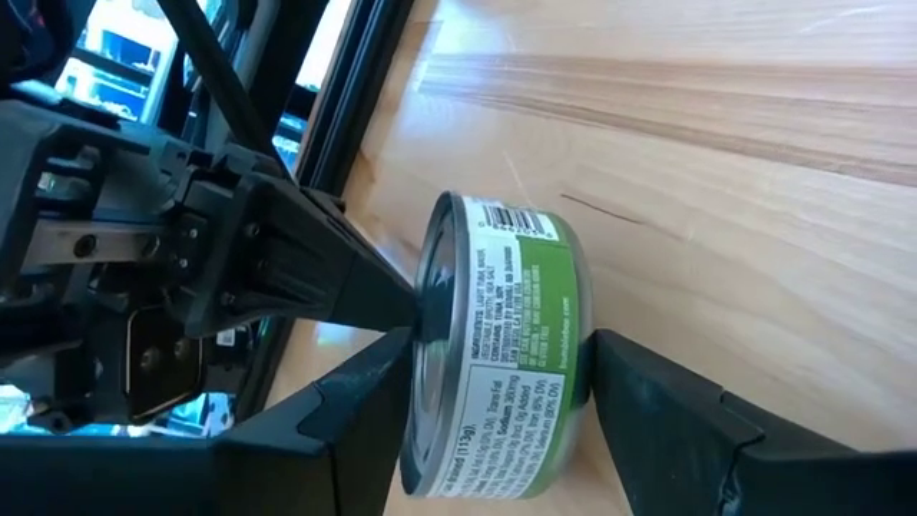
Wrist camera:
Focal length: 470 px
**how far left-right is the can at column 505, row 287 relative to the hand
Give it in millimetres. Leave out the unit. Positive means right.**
-1

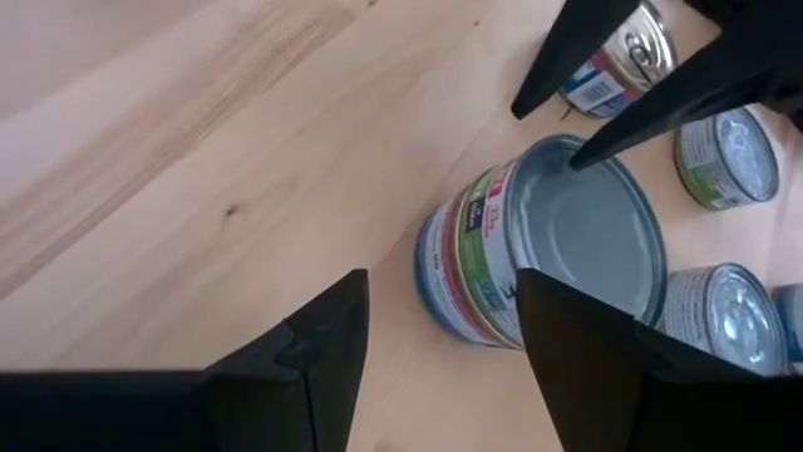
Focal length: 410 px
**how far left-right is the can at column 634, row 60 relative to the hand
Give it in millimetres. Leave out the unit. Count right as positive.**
+143

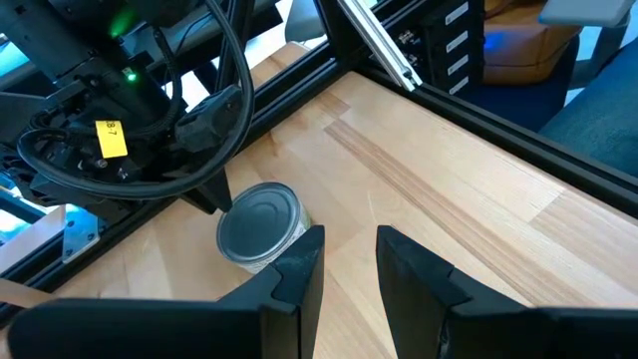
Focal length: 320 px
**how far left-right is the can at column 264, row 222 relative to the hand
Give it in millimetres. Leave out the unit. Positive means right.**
-62

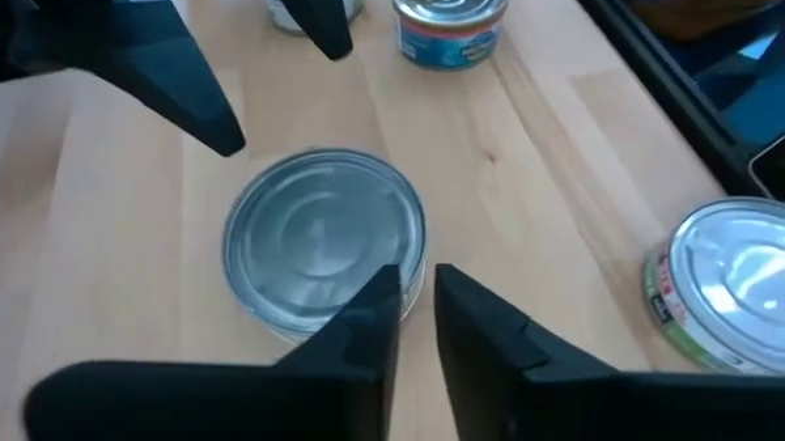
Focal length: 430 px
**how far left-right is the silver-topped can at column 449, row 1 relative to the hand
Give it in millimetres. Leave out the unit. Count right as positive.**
+42

